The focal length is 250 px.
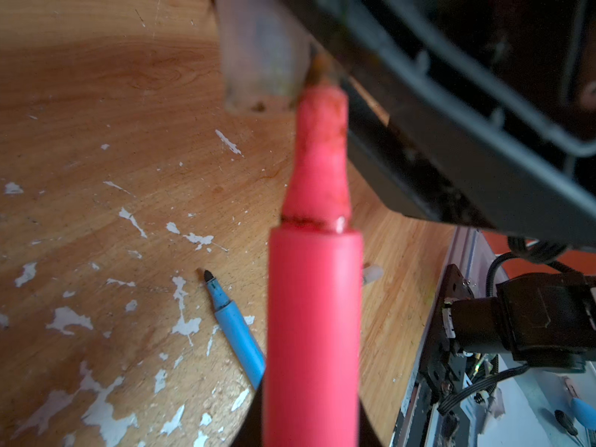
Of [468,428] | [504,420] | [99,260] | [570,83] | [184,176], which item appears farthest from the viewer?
[504,420]

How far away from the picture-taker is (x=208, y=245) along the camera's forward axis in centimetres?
19.0

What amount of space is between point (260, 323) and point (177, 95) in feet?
0.62

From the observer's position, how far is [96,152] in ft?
0.54

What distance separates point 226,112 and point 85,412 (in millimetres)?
219

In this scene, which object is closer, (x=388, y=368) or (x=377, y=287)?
(x=388, y=368)

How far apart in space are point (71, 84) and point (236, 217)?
0.451 ft

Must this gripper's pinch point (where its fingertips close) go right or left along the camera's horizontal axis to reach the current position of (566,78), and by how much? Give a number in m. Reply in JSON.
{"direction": "right", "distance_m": 0.050}

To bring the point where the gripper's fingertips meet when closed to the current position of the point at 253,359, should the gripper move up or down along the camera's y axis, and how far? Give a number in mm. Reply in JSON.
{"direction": "down", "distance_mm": 37}

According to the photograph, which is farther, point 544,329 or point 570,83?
point 544,329

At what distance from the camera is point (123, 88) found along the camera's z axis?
187 millimetres

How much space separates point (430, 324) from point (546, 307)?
118mm

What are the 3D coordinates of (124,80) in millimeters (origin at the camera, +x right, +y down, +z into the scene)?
(-132, -102, 189)

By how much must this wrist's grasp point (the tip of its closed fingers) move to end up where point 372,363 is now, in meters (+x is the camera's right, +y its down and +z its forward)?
(0.073, 0.081, 0.155)

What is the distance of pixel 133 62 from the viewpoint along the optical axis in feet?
0.65

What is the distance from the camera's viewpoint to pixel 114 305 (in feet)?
0.48

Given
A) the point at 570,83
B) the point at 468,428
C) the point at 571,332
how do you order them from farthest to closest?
the point at 468,428
the point at 571,332
the point at 570,83

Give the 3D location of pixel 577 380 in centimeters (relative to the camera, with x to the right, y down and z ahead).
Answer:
(62.7, 33.0, 56.7)

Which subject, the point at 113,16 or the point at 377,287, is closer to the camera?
the point at 113,16

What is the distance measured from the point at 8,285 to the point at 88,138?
0.293 feet

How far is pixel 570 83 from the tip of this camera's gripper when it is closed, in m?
0.10

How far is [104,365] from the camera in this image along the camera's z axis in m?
0.14

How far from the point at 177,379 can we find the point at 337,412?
0.15 metres

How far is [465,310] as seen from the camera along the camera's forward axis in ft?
1.06

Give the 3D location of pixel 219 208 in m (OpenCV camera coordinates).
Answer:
(-0.063, -0.012, 0.204)

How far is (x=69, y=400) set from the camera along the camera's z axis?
12.7 centimetres

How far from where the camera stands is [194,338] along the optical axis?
16.6cm
